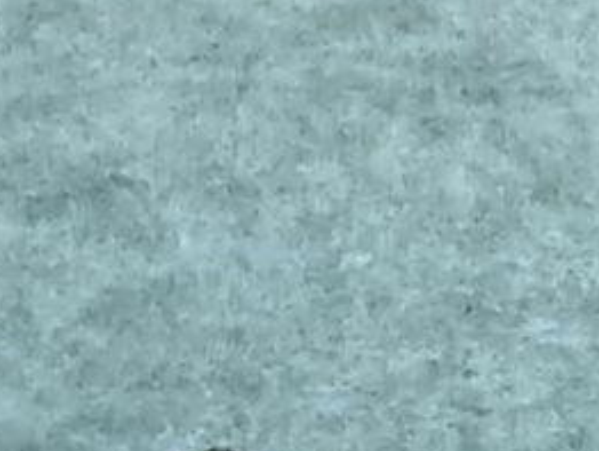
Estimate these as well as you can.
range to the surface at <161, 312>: 6.7 in
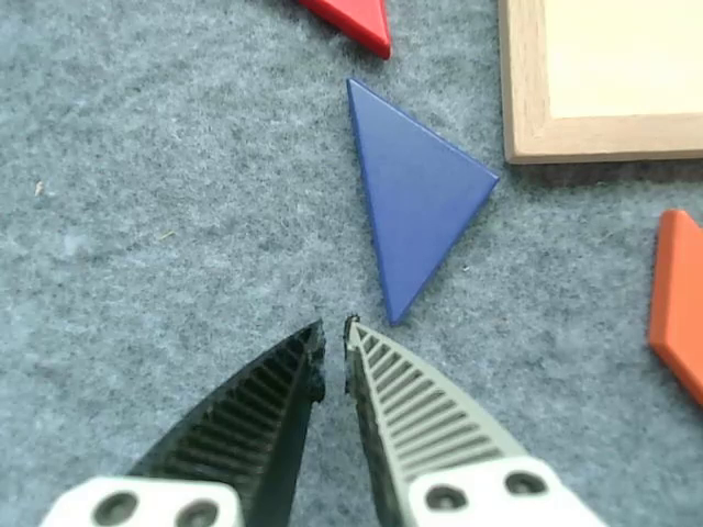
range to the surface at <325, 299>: 5.3 in
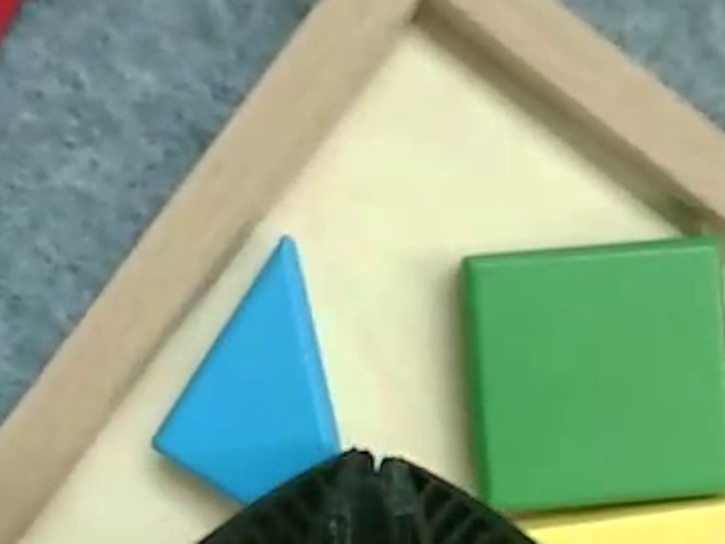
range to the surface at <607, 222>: 5.1 in
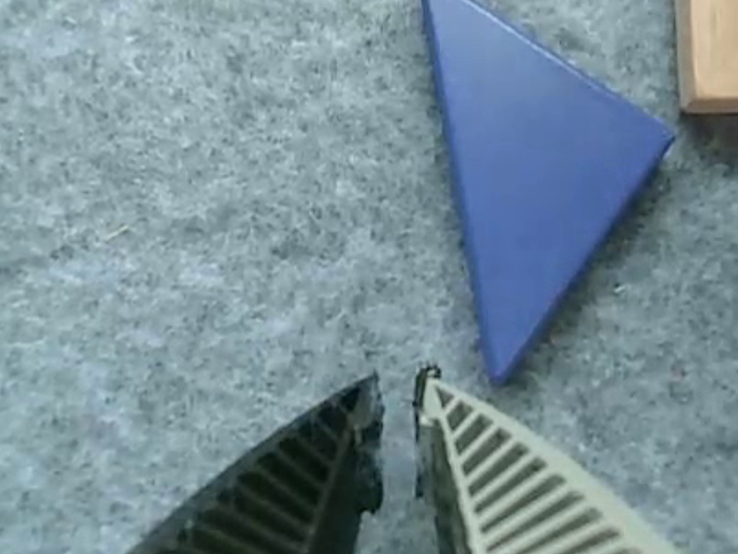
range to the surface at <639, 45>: 5.2 in
